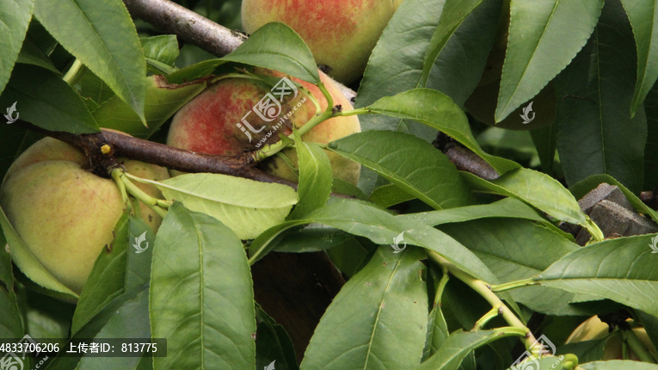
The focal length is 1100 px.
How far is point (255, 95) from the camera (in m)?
0.479
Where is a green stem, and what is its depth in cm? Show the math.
Location: (488, 299)
Edges: (427, 250), (540, 346)
Span in the image = √((540 - 427)² + (346 - 250)²) = 148 px
Physical span ≈ 5.3 cm
Depth = focal length × physical span / span in the image = 1100 × 5.3 / 148 = 39.4 cm
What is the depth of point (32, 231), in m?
0.447
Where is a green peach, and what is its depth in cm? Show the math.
Location: (68, 208)
Edges: (1, 205), (159, 217)
Span in the image = √((159 - 1)² + (217 - 205)²) = 158 px
Physical span ≈ 6.4 cm
Depth = focal length × physical span / span in the image = 1100 × 6.4 / 158 = 44.6 cm
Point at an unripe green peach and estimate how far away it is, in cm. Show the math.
Location: (251, 130)
Edges: (174, 116), (358, 130)
Span in the image = √((358 - 174)² + (130 - 116)²) = 185 px
Physical span ≈ 8.0 cm
Depth = focal length × physical span / span in the image = 1100 × 8.0 / 185 = 47.6 cm
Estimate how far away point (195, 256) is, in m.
0.388
